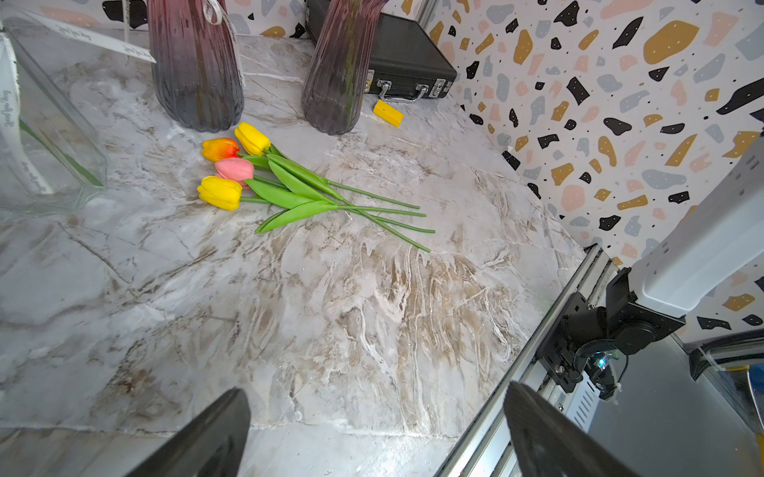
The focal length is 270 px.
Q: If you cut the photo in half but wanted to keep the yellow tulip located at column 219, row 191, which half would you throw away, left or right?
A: right
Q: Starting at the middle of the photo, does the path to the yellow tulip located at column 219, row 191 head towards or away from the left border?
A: towards
